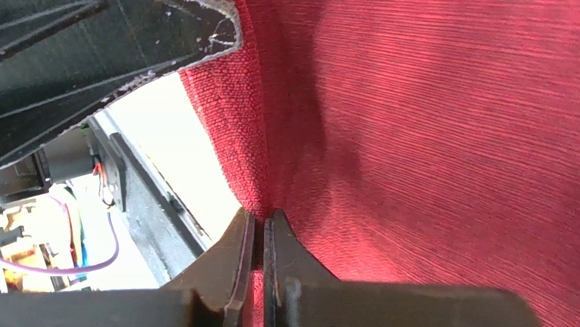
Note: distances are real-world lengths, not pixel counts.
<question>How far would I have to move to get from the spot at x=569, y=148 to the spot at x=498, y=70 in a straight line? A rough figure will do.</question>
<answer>Roughly 1 inch.</answer>
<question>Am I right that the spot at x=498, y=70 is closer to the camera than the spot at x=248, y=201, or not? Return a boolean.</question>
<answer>True</answer>
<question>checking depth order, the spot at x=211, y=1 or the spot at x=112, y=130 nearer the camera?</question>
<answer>The spot at x=211, y=1.</answer>
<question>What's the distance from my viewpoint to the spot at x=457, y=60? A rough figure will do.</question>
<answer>Roughly 4 inches.</answer>
